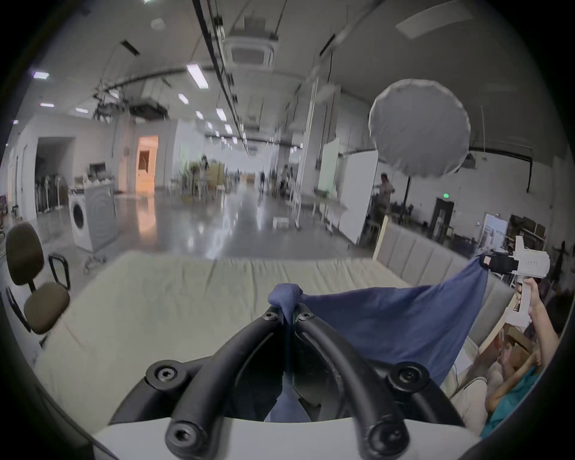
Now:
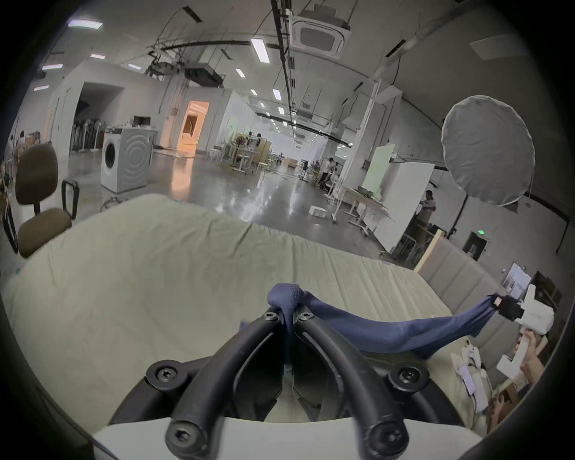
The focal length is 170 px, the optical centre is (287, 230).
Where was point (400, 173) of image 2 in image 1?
[349, 166]
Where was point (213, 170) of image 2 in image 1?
[175, 204]
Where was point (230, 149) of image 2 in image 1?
[186, 179]
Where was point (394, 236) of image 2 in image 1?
[357, 227]
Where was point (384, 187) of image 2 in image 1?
[338, 182]
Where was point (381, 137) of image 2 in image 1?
[328, 133]
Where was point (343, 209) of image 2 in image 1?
[306, 212]
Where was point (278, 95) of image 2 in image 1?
[223, 114]
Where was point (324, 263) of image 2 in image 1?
[280, 278]
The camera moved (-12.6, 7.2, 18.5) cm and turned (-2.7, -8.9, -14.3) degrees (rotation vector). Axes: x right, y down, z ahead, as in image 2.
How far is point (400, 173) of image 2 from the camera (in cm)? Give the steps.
Match in image 1: (349, 166)
Lens distortion: too large to triangulate
Depth ~ 298.3 cm
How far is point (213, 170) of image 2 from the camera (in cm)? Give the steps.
Match in image 1: (175, 204)
Lens distortion: too large to triangulate
Depth ~ 429.3 cm
